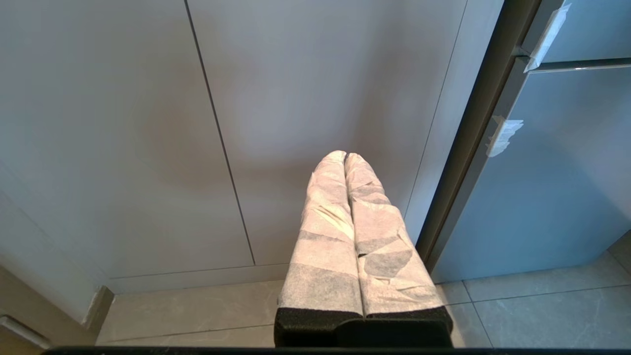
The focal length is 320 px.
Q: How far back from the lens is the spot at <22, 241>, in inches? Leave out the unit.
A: 29.3
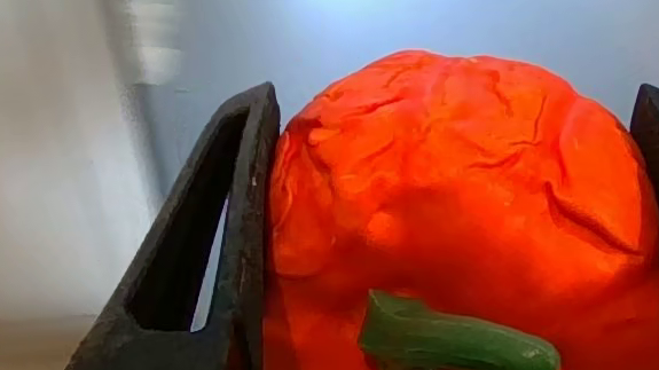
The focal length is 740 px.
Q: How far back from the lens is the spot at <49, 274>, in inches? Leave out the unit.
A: 40.0
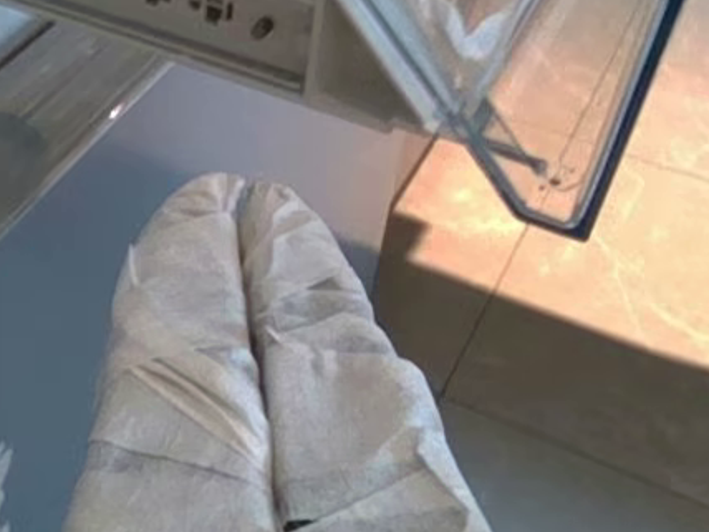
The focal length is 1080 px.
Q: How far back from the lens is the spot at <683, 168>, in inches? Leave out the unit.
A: 70.9
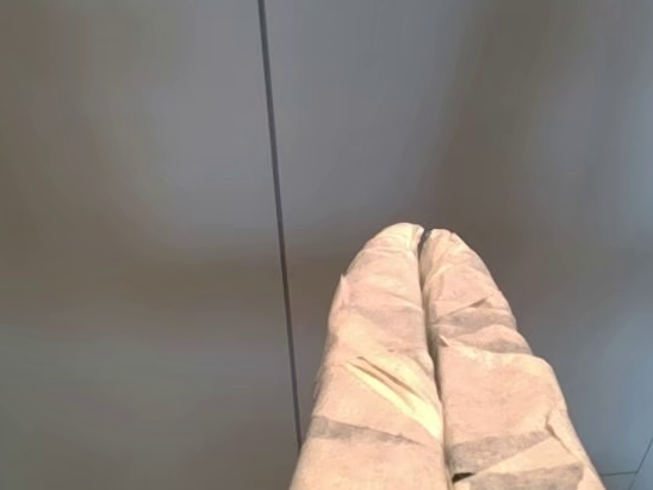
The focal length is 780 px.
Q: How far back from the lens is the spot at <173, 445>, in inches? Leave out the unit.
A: 36.5
